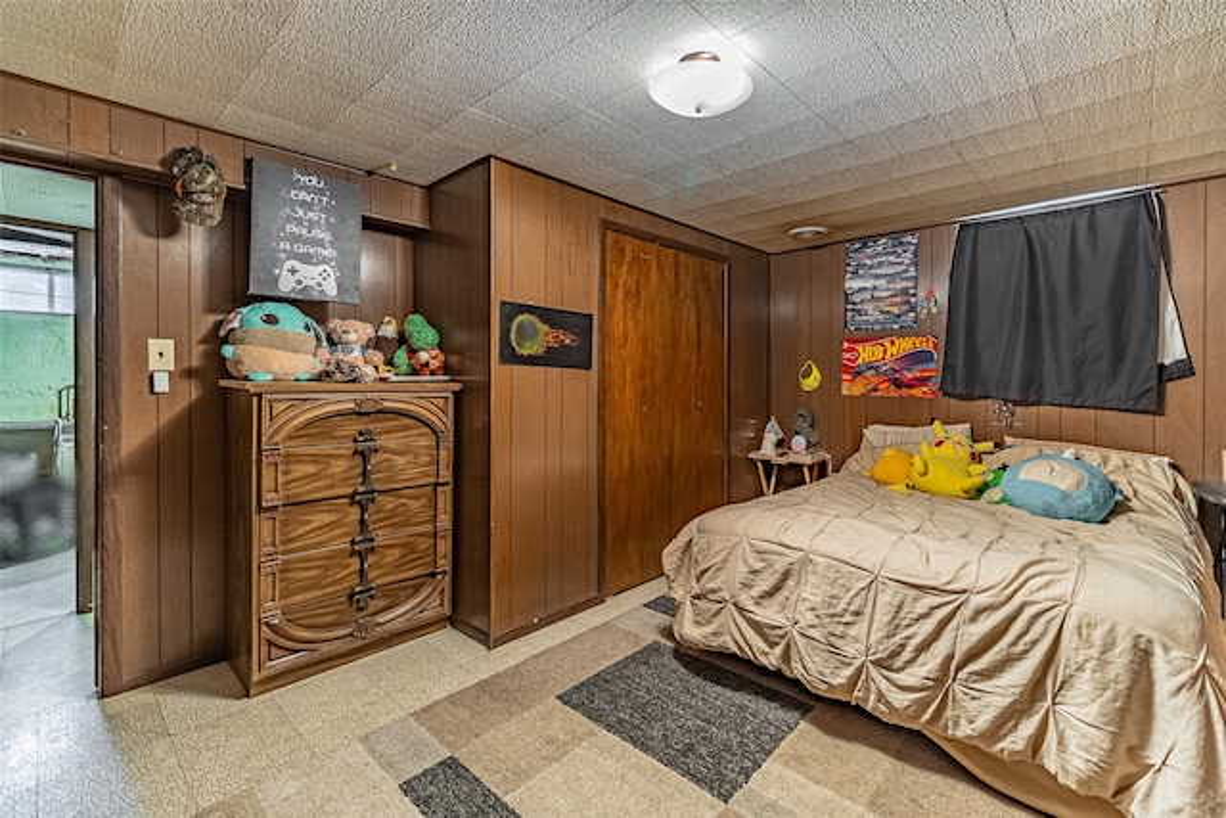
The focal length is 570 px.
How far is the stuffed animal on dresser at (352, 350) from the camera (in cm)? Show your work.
Endpoints: (319, 368), (386, 368)
Physical span: about 29.8 cm
Span in the image = 386 - 319 = 67 px
Depth = focal length * physical span / span in the image = 570 * 29.8 / 67 = 253.5 cm
